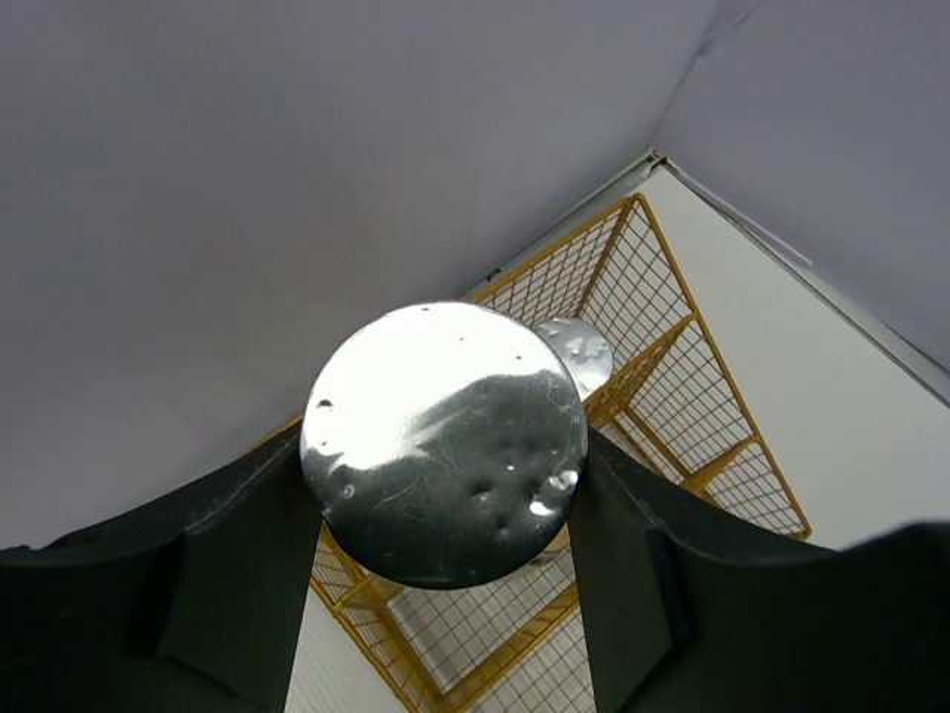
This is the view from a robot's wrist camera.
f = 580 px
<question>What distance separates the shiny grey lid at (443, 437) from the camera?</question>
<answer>That's 4.4 in.</answer>
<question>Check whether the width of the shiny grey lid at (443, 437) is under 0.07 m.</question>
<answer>yes</answer>
